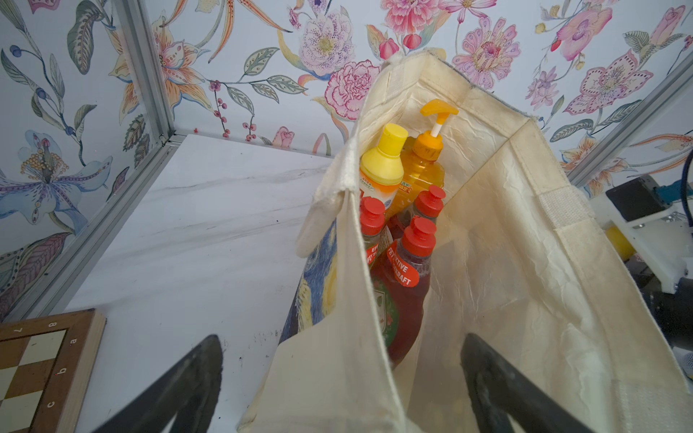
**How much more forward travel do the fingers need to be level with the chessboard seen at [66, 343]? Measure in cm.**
9.9 centimetres

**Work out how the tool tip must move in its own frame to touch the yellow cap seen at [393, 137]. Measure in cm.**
5.4 centimetres right / 3.7 centimetres up / 20.2 centimetres forward

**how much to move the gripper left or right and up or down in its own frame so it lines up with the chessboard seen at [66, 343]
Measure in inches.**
10.9 inches left / 5.2 inches down

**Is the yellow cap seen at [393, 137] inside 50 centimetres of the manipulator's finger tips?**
yes

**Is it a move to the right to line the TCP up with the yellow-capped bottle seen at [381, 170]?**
yes

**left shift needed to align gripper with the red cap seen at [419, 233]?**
no

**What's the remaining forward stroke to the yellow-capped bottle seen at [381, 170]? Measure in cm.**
20.3 centimetres

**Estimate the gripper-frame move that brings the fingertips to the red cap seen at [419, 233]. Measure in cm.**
6.8 centimetres right / 2.6 centimetres down / 12.2 centimetres forward

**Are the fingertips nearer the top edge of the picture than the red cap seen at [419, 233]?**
no

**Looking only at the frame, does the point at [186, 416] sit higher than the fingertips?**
no

